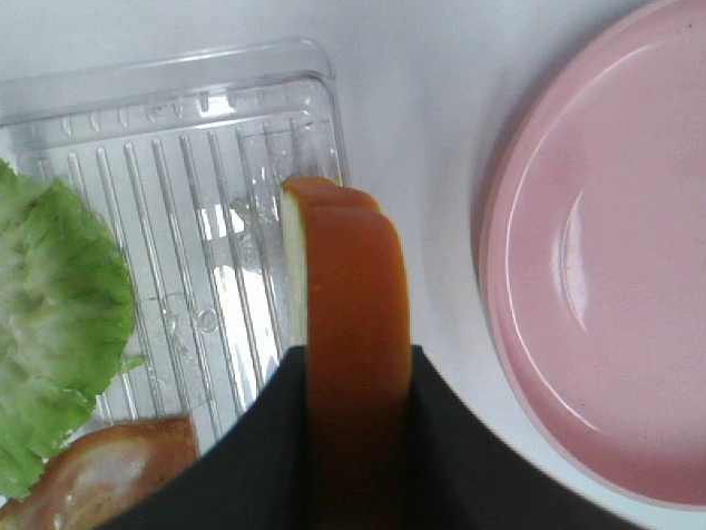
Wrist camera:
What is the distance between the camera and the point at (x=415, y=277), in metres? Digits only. 0.239
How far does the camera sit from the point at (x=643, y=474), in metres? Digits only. 0.244
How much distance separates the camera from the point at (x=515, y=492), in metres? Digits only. 0.068
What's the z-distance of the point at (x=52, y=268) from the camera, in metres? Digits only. 0.212
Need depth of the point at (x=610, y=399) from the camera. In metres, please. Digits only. 0.250
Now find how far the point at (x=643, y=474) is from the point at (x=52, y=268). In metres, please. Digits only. 0.258
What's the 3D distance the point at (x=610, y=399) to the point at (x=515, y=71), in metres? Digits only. 0.150
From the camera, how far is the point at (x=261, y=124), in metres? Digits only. 0.221
